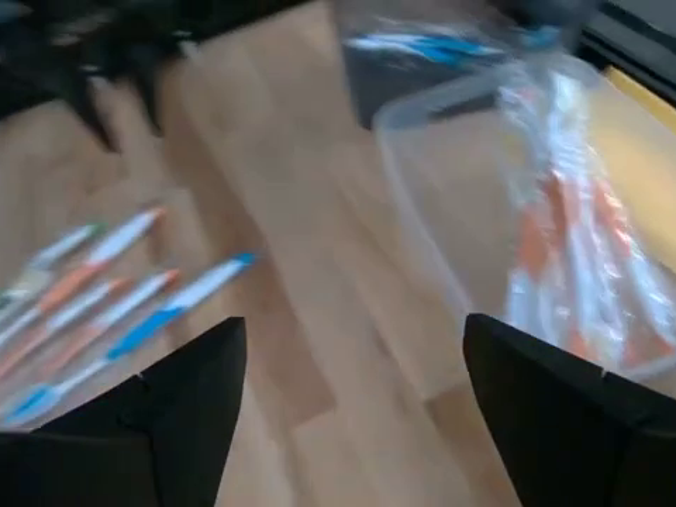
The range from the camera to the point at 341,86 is 435mm.
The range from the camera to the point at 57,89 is 279mm.
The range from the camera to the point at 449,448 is 245mm.
